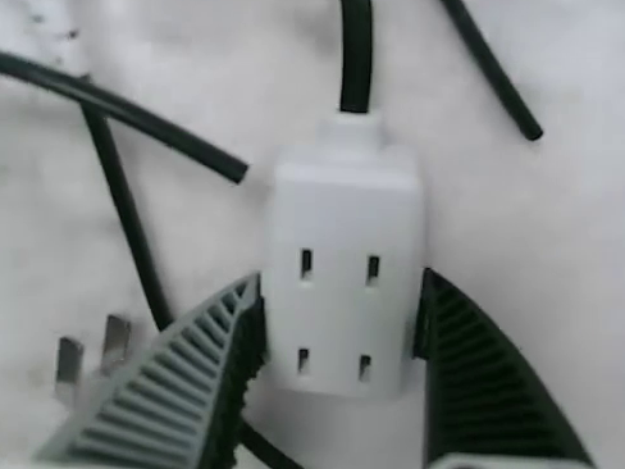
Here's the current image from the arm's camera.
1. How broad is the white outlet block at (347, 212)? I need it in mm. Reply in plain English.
Measured across, the white outlet block at (347, 212) comes to 28 millimeters.
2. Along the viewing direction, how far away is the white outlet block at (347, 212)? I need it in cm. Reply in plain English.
The camera is separated from the white outlet block at (347, 212) by 10.2 centimeters.
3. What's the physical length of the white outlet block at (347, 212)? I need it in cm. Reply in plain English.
The physical length of the white outlet block at (347, 212) comes to roughly 5.5 centimeters.
